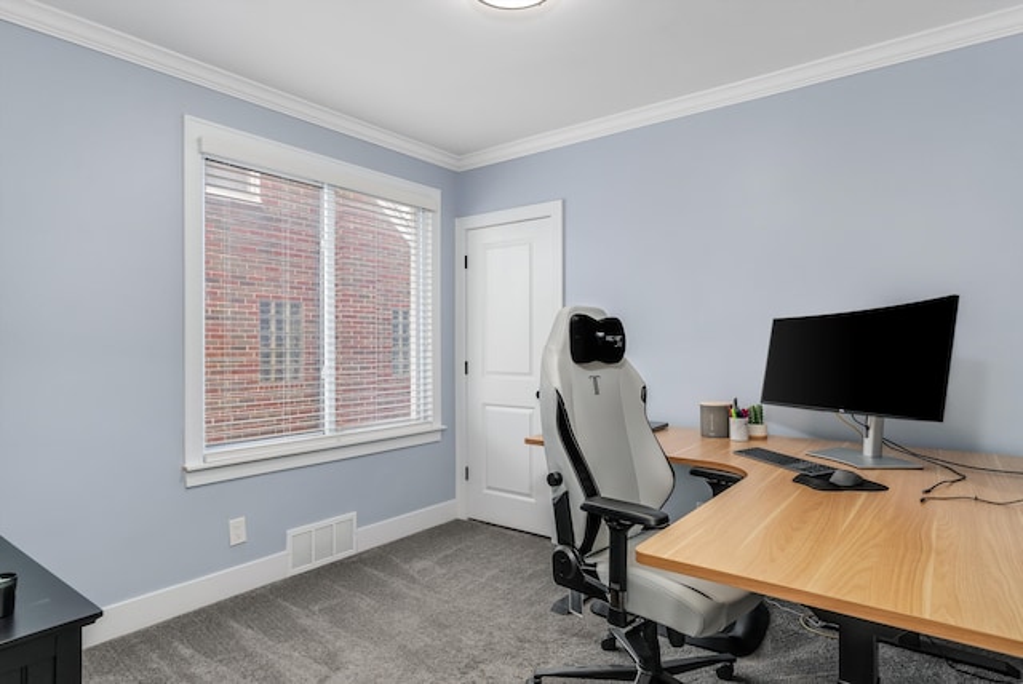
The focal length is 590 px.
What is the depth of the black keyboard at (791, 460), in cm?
217.3
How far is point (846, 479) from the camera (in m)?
1.813
